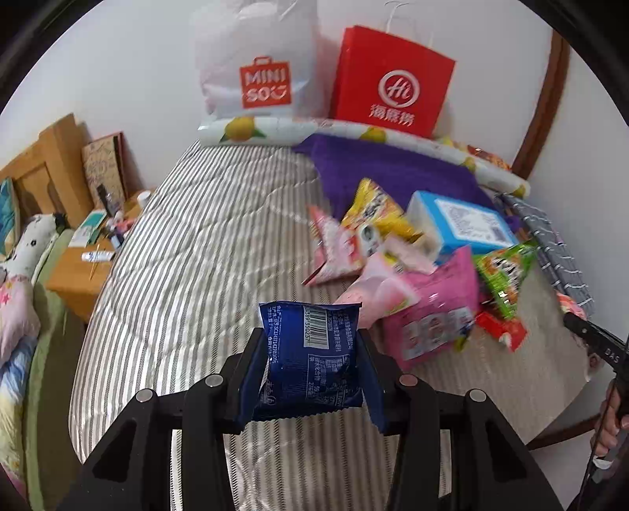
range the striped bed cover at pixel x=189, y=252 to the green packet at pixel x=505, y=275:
320 millimeters
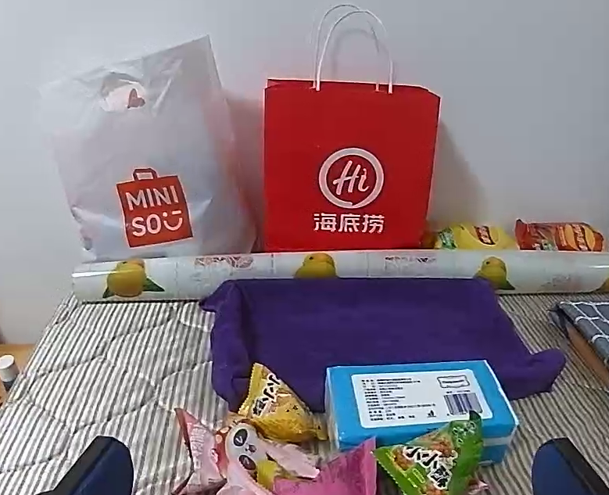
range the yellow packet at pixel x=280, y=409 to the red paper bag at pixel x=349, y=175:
340 millimeters
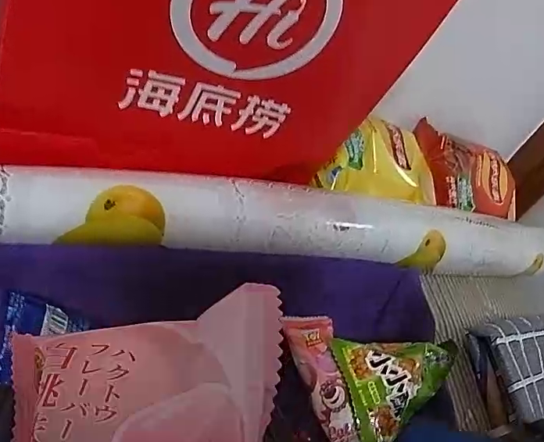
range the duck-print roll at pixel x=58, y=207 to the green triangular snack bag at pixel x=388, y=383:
202 millimeters
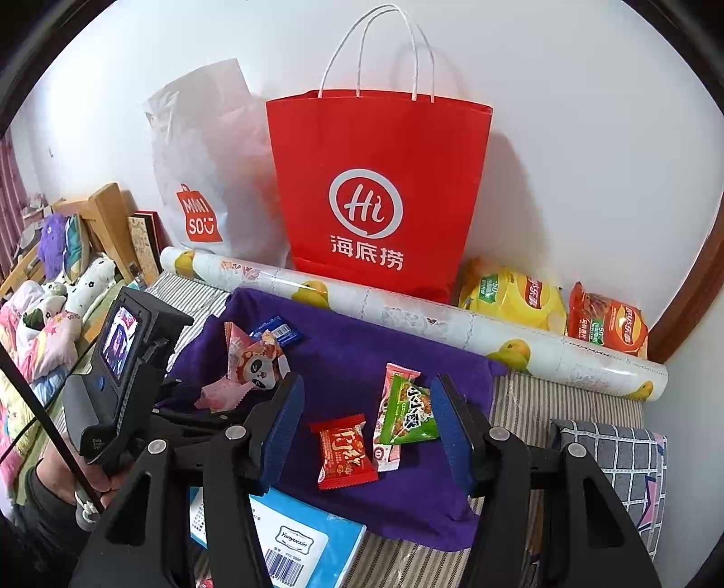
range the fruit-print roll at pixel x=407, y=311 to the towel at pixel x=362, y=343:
67 millimeters
